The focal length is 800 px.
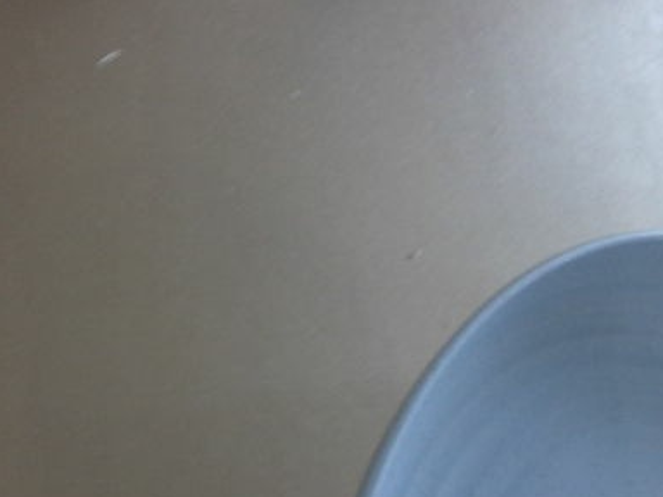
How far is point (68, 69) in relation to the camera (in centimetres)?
23.6

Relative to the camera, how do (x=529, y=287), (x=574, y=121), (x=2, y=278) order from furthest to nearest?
(x=574, y=121), (x=2, y=278), (x=529, y=287)

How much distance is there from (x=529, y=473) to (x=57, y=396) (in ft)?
0.409

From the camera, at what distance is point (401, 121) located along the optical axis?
0.297 metres

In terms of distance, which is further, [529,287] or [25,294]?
[25,294]

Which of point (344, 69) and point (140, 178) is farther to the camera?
point (344, 69)

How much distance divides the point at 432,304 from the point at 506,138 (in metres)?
0.078

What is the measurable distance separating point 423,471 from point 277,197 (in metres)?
0.118

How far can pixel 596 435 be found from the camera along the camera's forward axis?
0.200 meters

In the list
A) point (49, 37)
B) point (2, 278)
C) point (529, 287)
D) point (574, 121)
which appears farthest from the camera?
point (574, 121)

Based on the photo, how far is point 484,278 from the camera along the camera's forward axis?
0.302 meters

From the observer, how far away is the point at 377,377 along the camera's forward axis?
0.877ft

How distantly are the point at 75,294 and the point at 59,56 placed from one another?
71 millimetres

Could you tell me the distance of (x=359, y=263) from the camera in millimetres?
274

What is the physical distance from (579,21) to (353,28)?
0.386 ft

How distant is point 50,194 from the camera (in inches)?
8.87

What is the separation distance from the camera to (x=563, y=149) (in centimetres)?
33.8

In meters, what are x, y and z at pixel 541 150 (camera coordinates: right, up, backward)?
(0.083, 0.038, -0.331)

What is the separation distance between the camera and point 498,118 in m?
0.323

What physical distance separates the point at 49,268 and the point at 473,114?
173 mm

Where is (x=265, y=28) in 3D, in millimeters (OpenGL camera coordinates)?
(-23, 74, -275)

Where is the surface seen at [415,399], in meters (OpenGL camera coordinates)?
(0.017, -0.031, -0.167)

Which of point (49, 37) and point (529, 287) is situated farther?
point (49, 37)
